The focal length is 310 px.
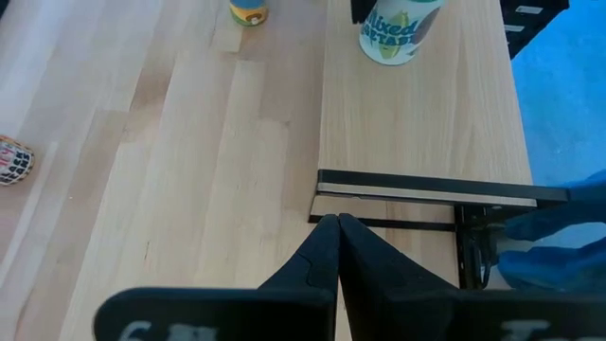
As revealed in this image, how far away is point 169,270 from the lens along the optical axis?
37.7cm

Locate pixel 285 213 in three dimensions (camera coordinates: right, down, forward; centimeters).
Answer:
(-2.7, 5.3, 40.7)

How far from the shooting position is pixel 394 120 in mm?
292

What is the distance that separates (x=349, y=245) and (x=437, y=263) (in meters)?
0.365

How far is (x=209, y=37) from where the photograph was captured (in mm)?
495

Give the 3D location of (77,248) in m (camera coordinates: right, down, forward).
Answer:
(-0.287, 0.094, 0.380)

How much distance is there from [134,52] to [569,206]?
45.09 inches

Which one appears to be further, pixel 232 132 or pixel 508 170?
pixel 232 132

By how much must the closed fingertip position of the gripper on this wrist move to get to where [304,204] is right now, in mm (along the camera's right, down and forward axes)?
(-12, 22, 303)

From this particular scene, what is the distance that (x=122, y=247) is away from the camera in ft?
1.257

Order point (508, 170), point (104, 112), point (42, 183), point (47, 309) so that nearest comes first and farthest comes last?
point (508, 170), point (47, 309), point (42, 183), point (104, 112)

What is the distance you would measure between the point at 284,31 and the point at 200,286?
40.7 centimetres

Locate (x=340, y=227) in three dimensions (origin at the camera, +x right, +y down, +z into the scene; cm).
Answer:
(1.0, 1.6, 9.2)

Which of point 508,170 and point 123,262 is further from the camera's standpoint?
point 123,262

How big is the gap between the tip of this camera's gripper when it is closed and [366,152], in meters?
0.180

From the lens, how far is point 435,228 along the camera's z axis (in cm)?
40.8

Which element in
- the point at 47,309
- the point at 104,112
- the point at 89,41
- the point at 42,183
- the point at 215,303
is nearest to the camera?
the point at 215,303

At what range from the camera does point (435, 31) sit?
328 millimetres

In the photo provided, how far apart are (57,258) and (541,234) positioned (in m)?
1.306

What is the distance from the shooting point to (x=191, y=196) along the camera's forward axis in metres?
0.409

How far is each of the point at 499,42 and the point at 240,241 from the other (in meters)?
0.375

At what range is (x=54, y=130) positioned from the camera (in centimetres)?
43.0

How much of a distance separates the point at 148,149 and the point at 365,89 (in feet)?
1.020

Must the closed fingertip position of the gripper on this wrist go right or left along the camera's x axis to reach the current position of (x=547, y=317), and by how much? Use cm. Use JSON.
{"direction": "right", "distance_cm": 1.8}

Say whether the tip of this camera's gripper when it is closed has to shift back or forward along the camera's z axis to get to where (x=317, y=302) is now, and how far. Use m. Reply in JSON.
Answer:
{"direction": "back", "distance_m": 0.075}

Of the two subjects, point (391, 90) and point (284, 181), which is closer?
point (391, 90)

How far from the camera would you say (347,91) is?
30.0 cm
